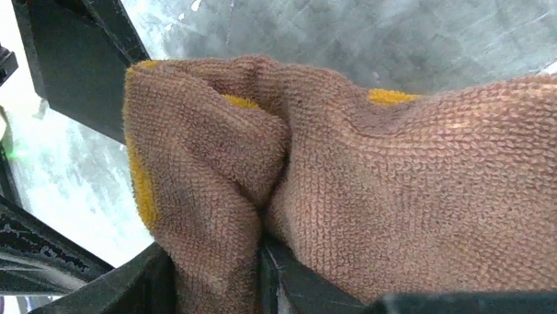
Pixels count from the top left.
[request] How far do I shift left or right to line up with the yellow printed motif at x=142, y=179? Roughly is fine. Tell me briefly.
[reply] 2 centimeters left, approximately.
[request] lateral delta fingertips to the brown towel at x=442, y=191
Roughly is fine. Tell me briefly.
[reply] Roughly 5 centimeters right.
